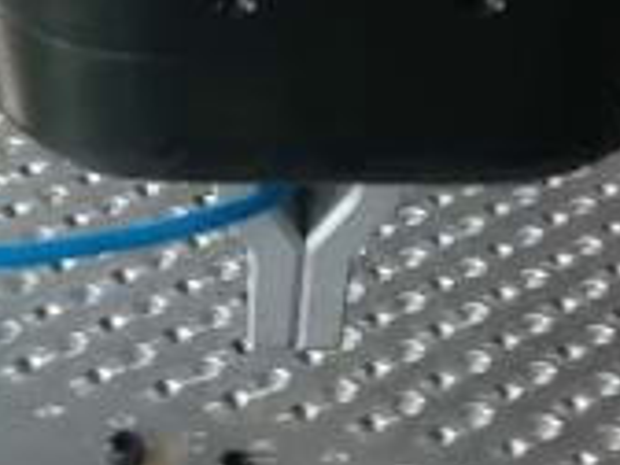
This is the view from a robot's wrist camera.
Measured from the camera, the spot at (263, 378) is 0.328 m away.
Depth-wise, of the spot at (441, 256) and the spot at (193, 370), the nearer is the spot at (193, 370).
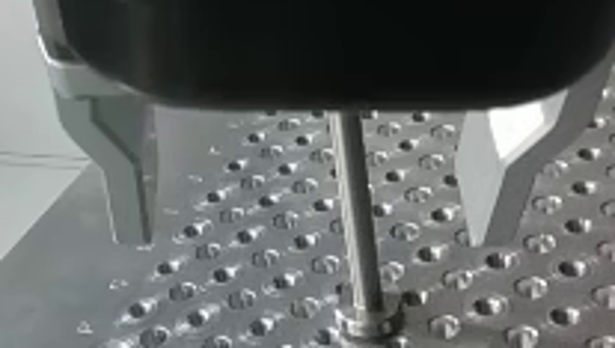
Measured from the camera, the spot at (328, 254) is 0.284 m away.
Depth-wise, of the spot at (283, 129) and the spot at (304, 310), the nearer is the spot at (304, 310).
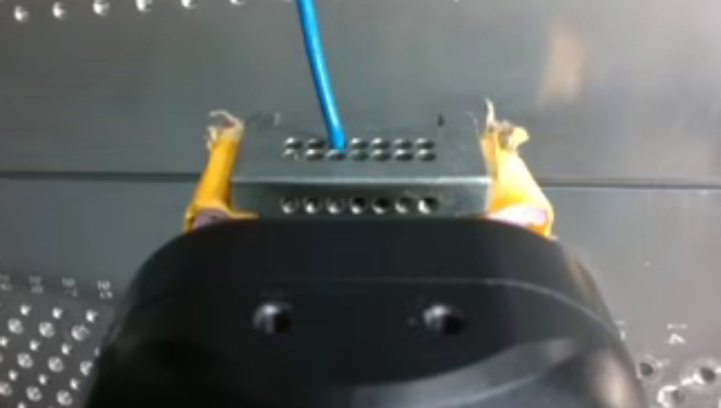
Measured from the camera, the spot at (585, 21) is 0.210 m away.
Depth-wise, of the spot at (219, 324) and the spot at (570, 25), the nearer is the spot at (219, 324).
